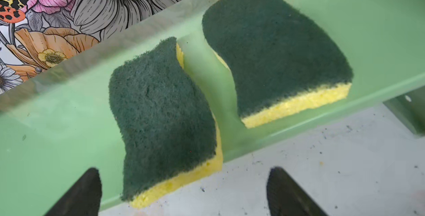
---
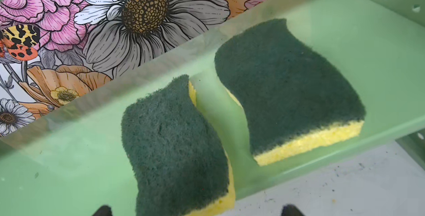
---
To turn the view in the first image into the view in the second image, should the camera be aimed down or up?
up

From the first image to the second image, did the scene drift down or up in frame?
down

